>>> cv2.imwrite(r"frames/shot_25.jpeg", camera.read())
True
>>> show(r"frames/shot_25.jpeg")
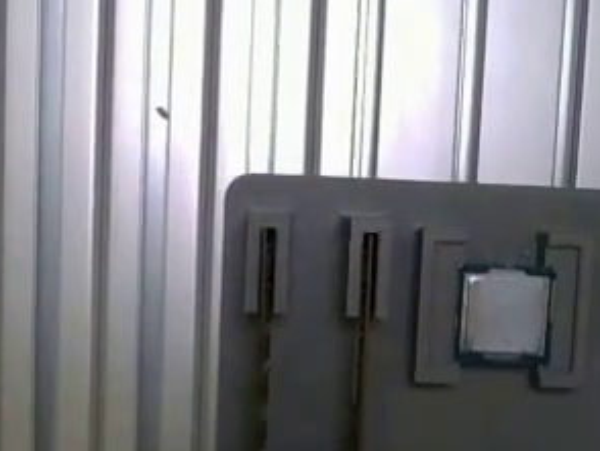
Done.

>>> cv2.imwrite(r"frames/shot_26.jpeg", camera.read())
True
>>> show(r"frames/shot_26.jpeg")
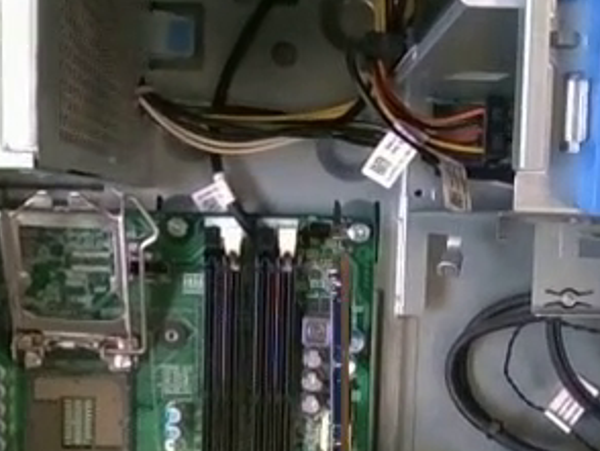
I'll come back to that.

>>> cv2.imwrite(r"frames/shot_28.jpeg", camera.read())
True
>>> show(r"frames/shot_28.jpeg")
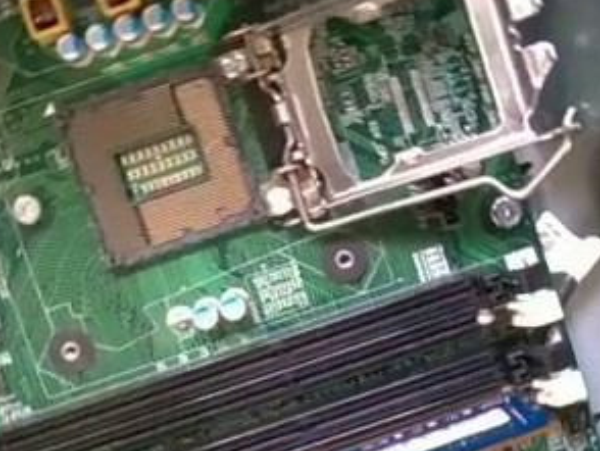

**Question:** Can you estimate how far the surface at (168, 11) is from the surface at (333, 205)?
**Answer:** 64 millimetres

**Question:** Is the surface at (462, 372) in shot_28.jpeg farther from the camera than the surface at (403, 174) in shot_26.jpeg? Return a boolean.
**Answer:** false

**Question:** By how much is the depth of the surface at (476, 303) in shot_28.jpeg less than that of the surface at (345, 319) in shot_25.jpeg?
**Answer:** 97 millimetres

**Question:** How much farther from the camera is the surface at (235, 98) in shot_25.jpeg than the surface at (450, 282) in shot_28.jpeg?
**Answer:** 104 millimetres

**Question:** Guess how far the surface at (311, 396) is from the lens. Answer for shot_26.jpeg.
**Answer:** 312 millimetres

